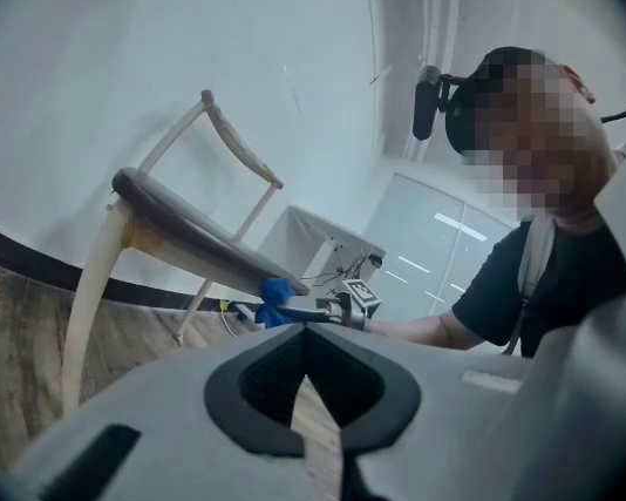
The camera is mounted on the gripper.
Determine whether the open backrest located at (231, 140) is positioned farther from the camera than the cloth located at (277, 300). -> yep
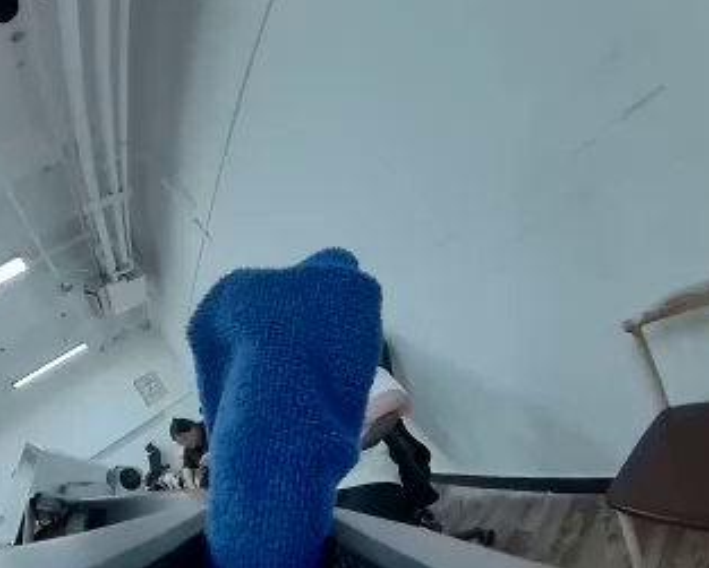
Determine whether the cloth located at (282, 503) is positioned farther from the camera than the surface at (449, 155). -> nope
